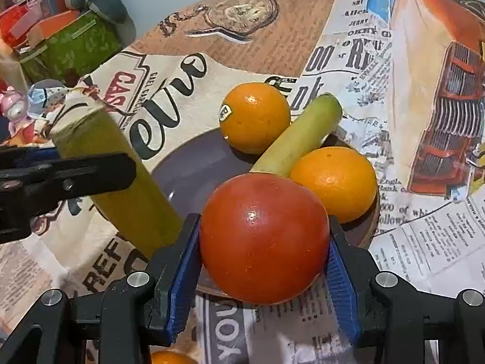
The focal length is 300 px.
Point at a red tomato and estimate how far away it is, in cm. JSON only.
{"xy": [263, 226], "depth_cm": 9.2}
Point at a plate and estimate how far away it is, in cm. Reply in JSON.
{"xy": [204, 162], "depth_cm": 28.3}
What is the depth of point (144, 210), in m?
0.159
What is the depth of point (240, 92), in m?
0.267
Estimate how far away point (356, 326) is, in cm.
6.3
